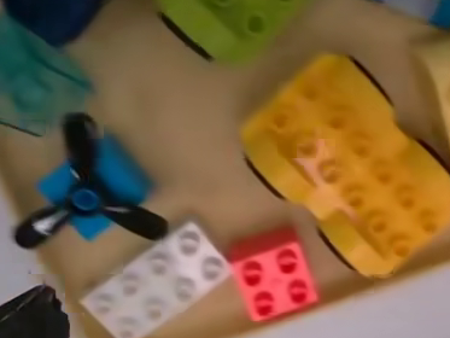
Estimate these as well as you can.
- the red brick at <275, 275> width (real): 3 centimeters
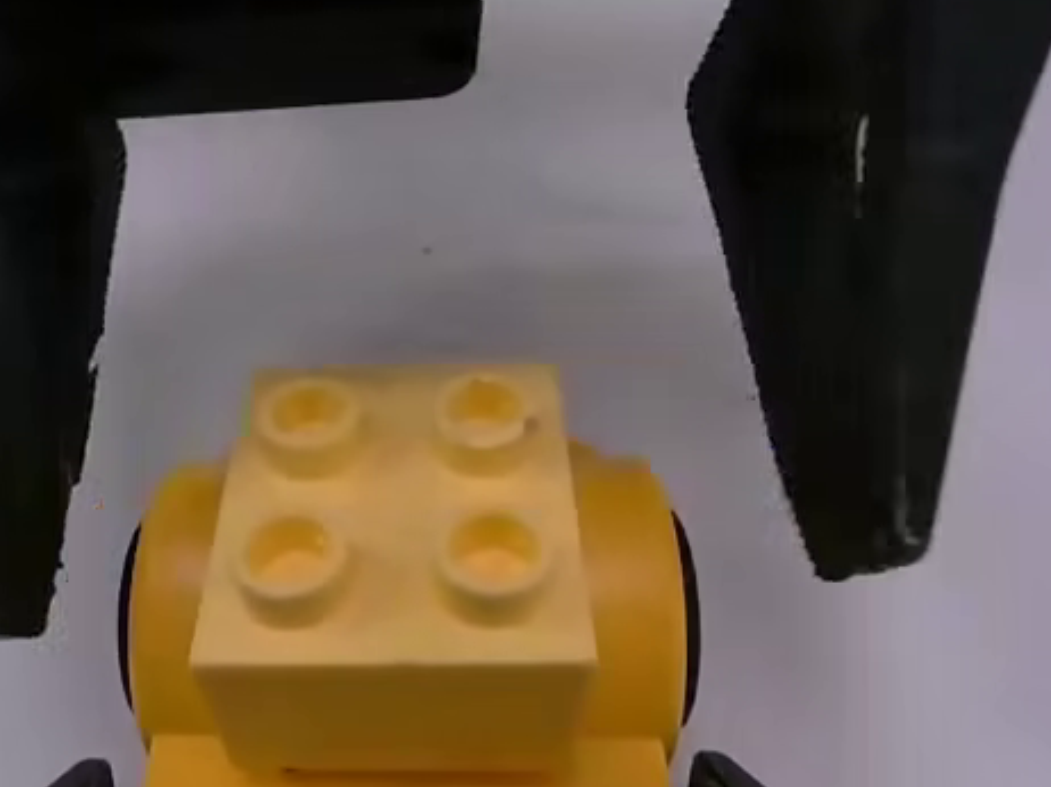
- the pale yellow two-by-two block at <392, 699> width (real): 3 centimeters
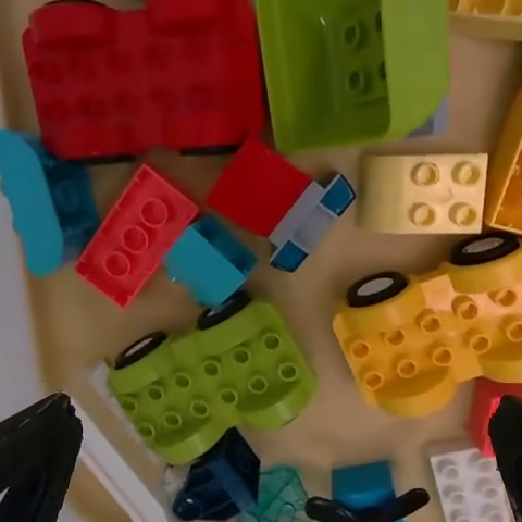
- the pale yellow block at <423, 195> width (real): 3 centimeters
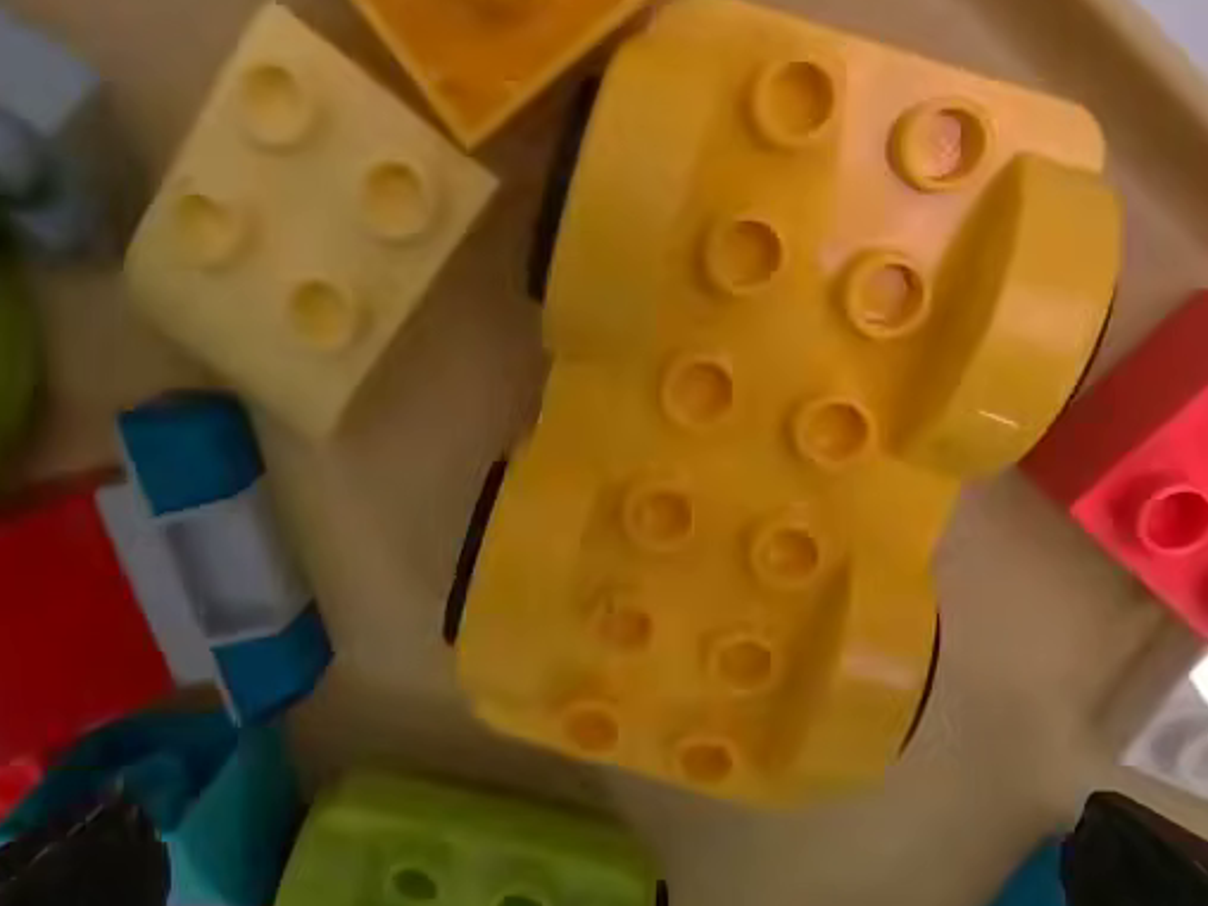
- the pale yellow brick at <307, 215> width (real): 3 centimeters
